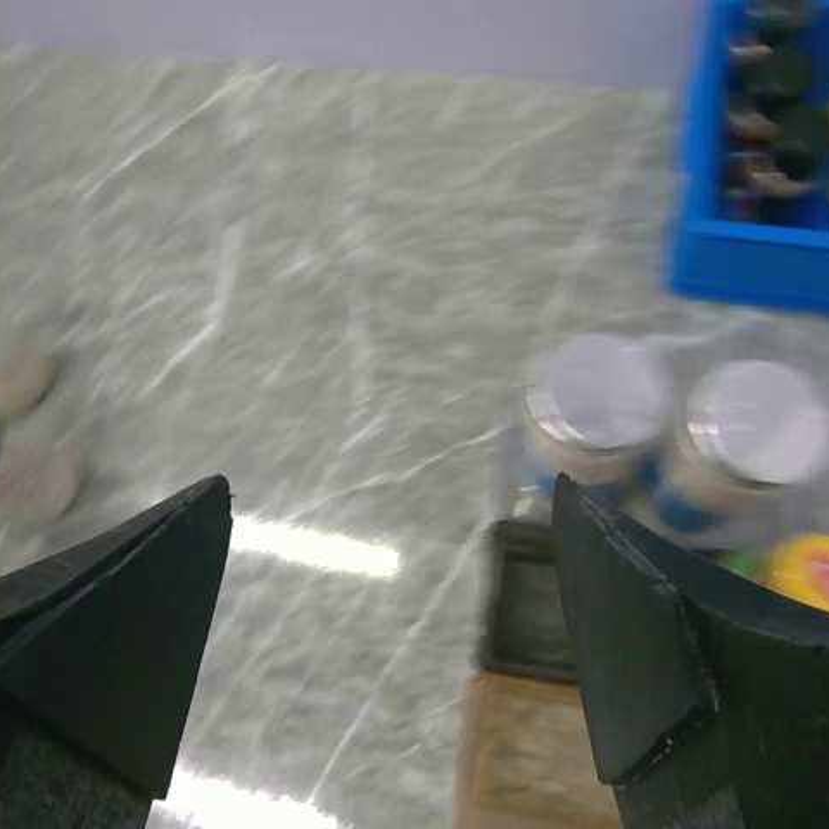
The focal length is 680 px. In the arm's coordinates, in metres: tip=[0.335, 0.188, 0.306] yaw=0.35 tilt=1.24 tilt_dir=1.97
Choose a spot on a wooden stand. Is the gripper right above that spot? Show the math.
Wooden stand: at (553, 760)
Where the gripper would land: (469, 609)
Gap right in the picture: about 0.047 m
Gap up in the picture: about -0.084 m
Picture right, in the arm's axes = (cos(yaw), sin(yaw)) = (cos(0.35), sin(0.35)) = (0.939, 0.343)
Picture up, in the arm's axes = (-sin(yaw), cos(yaw)) = (-0.343, 0.939)
Move = gap right * picture right + gap up * picture up = 0.047 * (0.939, 0.343) + (-0.084) * (-0.343, 0.939) = (0.073, -0.063) m
New position = tip + move = (0.335, 0.188) + (0.073, -0.063) = (0.408, 0.125) m
Length of the move = sqrt(0.073^2 + (-0.063)^2) = 0.096 m
Lined up (within 0.02 m)? 0.096 >= 0.02, so no
